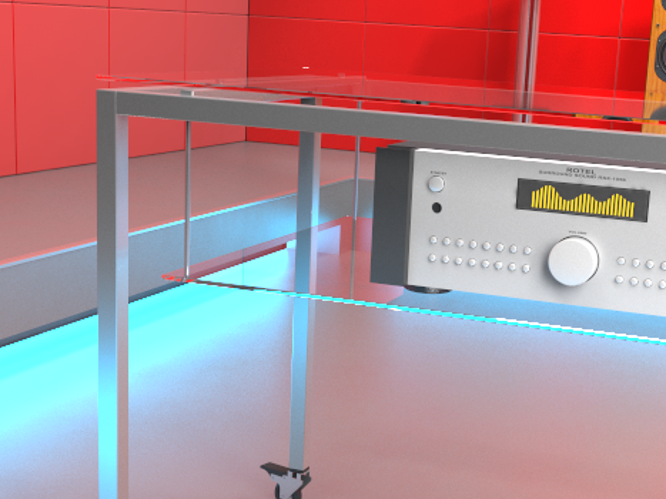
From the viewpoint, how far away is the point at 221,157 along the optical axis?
464 centimetres

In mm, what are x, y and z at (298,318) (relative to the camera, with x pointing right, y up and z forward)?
(-51, -105, 1927)

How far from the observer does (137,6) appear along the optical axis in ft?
14.5

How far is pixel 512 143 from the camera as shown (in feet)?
3.99

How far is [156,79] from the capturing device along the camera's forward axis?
1372 mm

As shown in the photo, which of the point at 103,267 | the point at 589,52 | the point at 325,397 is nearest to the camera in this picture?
the point at 103,267

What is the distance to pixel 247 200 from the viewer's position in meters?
3.61

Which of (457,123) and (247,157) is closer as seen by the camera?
(457,123)

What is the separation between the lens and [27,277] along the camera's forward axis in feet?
8.70

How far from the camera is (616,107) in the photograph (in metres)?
1.31

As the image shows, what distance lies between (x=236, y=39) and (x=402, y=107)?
72cm

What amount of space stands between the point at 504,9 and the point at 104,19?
4.84ft

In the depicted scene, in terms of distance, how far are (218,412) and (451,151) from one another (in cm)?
130

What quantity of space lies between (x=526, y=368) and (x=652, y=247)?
5.57 feet

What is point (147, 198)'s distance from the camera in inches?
140

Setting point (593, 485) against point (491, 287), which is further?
point (593, 485)

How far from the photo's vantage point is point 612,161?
1281mm

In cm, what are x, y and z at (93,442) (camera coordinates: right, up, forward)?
(-43, -35, 229)

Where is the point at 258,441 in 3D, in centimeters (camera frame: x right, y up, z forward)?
(-14, -35, 233)

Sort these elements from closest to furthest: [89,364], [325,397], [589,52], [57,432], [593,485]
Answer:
[593,485] < [57,432] < [325,397] < [89,364] < [589,52]

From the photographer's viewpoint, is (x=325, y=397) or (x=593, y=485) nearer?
(x=593, y=485)

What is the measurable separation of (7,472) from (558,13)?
3149 mm

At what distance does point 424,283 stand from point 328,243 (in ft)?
1.13
